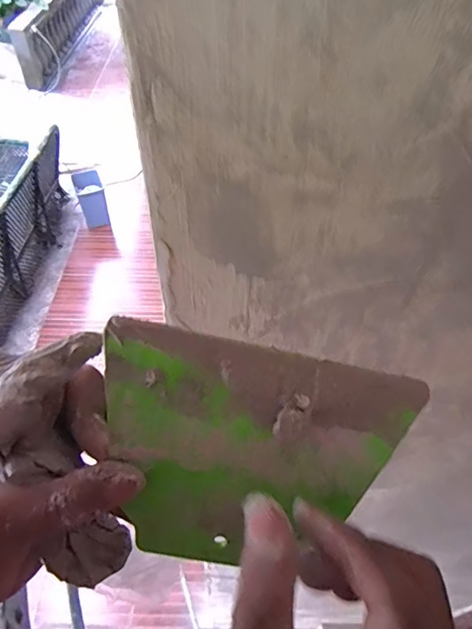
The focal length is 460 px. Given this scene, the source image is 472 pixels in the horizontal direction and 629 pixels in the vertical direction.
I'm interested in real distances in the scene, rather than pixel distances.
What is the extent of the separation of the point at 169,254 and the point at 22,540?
187 millimetres

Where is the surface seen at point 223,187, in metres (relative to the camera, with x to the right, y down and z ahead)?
(-0.008, -0.074, 0.269)

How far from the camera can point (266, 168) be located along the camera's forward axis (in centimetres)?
25.9

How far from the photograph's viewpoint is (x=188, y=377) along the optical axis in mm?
175

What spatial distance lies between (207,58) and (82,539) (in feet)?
0.763

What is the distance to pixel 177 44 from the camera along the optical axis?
0.208 m

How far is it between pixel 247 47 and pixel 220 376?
0.492 ft

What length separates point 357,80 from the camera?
0.726 ft

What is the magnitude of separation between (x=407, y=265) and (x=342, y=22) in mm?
165

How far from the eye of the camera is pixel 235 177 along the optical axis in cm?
26.3

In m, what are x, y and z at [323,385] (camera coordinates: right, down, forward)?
(0.034, 0.028, 0.180)

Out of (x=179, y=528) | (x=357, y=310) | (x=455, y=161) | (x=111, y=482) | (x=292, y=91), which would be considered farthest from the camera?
(x=357, y=310)

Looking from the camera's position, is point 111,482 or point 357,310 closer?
point 111,482

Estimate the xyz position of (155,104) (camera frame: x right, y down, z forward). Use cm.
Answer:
(-4.0, -10.5, 22.9)

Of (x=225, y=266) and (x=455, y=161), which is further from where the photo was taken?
(x=225, y=266)

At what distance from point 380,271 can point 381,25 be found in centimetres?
15.8

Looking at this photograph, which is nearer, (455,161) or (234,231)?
(455,161)

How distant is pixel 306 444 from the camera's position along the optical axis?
189 millimetres

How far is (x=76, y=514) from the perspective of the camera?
173mm

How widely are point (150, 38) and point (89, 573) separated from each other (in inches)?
9.75

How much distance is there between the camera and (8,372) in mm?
173

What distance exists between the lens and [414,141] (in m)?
0.246

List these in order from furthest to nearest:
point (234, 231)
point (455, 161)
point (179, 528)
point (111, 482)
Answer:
point (234, 231) → point (455, 161) → point (179, 528) → point (111, 482)
